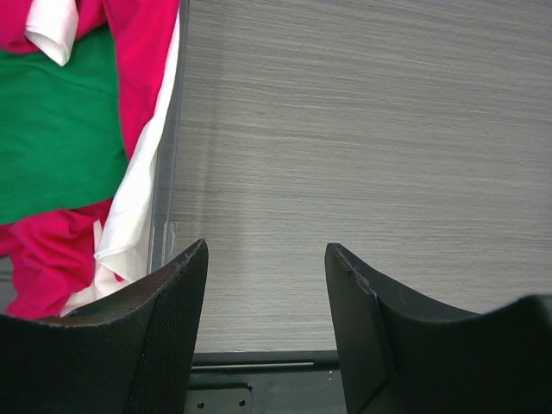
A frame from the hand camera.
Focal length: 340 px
### Along the gripper's pointing direction, how far is the fingertip plane from the white cloth at (53, 19)? Round it. Write numbers in words.
Eighteen centimetres.

### In the left-right direction, how far is the white cloth at (53, 19) from the fingers? Round it. Write numbers in words.
Left: sixteen centimetres.

